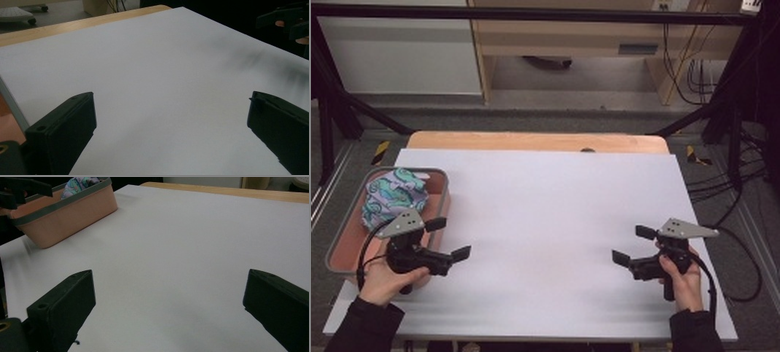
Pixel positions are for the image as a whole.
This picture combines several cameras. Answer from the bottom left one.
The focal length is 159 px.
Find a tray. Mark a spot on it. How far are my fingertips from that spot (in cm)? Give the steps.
Where the fingertips would meet: at (166, 273), depth: about 11.2 cm
Tray: at (66, 213), depth: about 38.6 cm
Ahead = object depth - fingertip depth = 38.6 - 11.2 = 27.4 cm
Right of the fingertips: about -22.5 cm
Down from the fingertips: about -13.2 cm
Distance = sqrt(ahead^2 + right^2 + down^2) = sqrt(27.4^2 + (-22.5)^2 + (-13.2)^2) = 37.8 cm
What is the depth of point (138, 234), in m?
0.345
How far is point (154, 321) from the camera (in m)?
0.186
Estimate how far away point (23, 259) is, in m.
0.382
